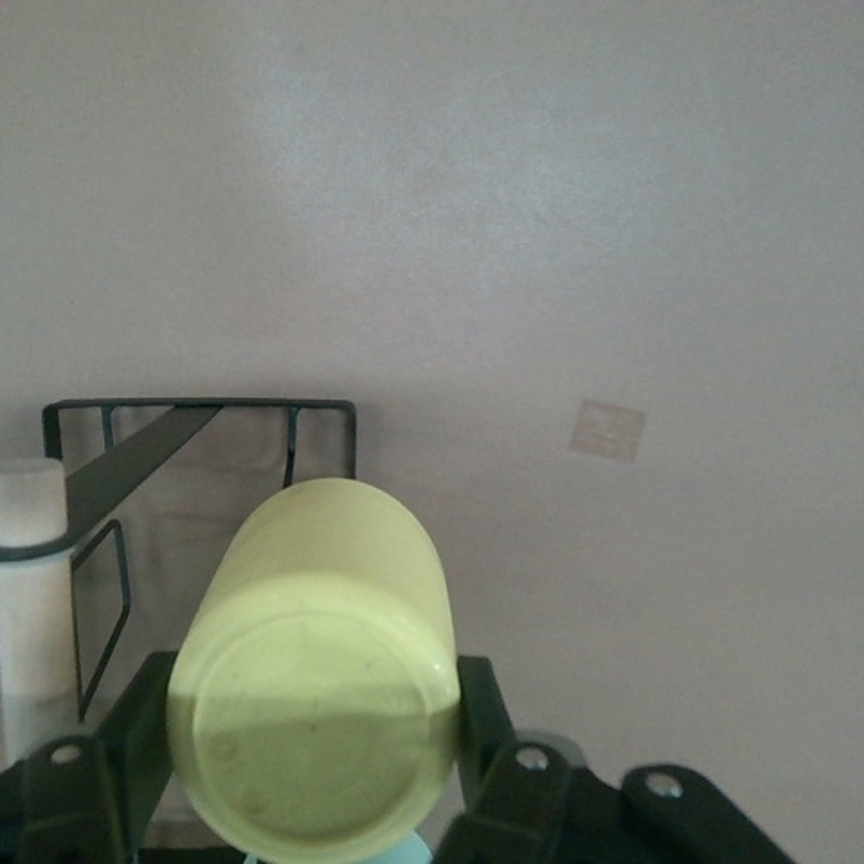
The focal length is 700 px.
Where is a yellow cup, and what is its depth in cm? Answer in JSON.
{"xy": [323, 684], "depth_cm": 13.7}
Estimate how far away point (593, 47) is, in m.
0.275
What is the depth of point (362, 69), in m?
0.275
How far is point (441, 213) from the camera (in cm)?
28.6
